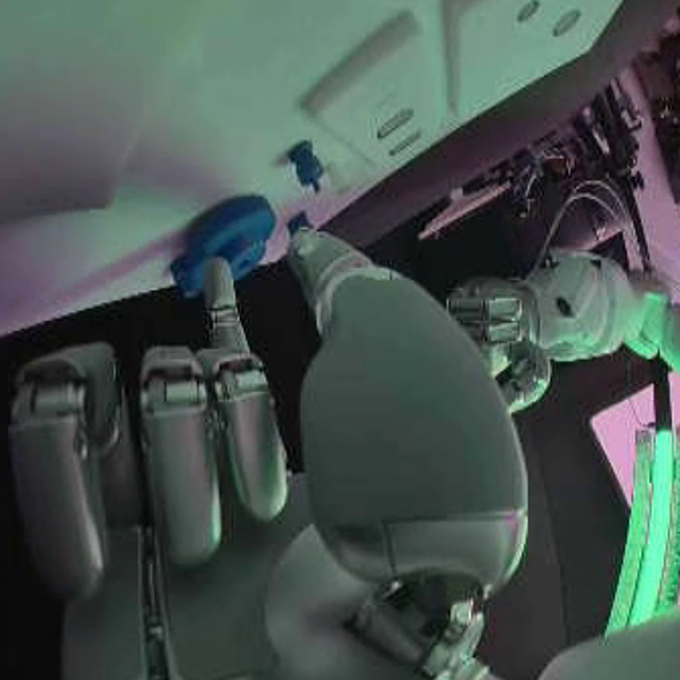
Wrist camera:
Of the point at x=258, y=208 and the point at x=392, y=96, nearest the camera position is the point at x=392, y=96.
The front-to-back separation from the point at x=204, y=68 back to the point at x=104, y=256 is 0.05 m.
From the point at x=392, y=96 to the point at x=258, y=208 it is 0.09 m.
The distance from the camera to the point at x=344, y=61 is 0.08 m.
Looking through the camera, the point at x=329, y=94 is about 0.09 m away.
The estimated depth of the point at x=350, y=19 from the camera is 0.06 m.
